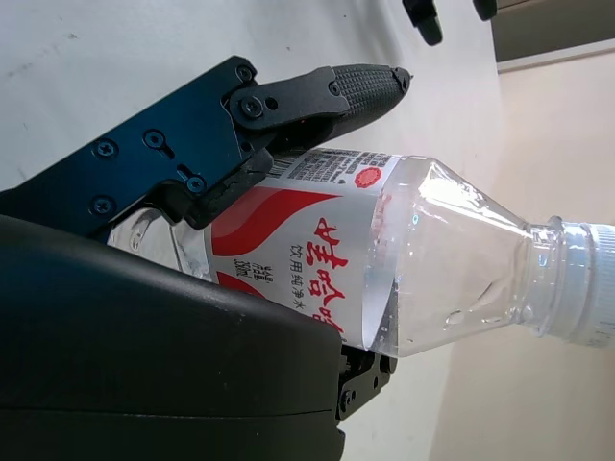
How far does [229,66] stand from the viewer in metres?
0.085

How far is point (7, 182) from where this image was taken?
158 millimetres

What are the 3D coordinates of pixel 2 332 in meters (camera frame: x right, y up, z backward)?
(-0.038, -0.012, -0.045)

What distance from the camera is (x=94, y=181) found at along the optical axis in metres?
0.069

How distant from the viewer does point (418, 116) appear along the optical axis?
0.482m

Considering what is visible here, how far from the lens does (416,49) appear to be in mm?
475

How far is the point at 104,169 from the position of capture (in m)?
0.070

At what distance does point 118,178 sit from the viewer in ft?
0.233

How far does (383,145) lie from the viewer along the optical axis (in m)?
0.406

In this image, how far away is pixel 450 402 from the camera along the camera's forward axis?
2.154ft
